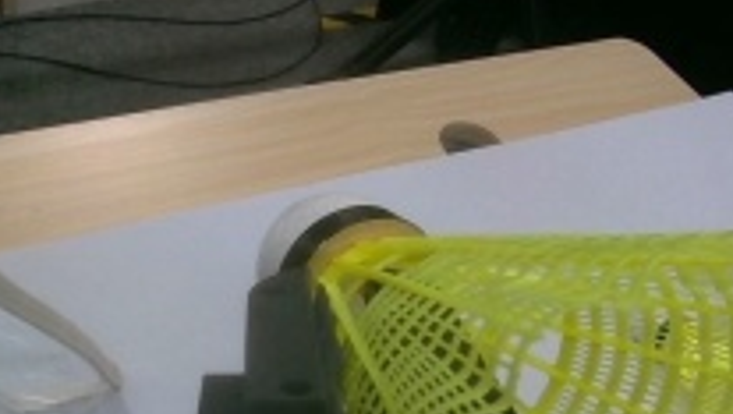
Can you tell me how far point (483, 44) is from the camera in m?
1.756

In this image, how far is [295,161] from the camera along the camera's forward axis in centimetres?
50.6

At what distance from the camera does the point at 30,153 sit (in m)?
0.441

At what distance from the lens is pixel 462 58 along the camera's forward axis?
179.1 cm

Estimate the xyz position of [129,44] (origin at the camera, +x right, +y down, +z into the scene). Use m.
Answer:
(-0.491, -0.335, 1.572)

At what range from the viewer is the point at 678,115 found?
62.9 centimetres

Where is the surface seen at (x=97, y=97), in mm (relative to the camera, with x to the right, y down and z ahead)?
(-516, -211, 1444)

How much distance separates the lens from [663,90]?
2.264 feet

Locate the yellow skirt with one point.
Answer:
[667,369]

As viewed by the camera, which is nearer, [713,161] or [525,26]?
[713,161]

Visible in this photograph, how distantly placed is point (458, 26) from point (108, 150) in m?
1.359

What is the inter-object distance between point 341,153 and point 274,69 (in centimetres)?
118.0

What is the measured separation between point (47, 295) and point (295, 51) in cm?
141.2

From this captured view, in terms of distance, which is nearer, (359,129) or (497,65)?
(359,129)

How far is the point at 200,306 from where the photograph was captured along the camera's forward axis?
15.02 inches

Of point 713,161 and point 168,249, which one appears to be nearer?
point 168,249

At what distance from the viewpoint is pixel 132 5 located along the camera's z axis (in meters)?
1.659

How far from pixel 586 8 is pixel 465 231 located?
1.190 metres
